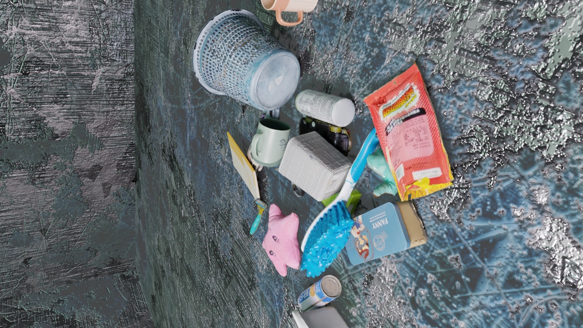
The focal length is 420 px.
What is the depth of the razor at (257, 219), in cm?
125.9
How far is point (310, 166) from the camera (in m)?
0.797
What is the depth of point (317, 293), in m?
0.956
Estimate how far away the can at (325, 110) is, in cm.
88.3
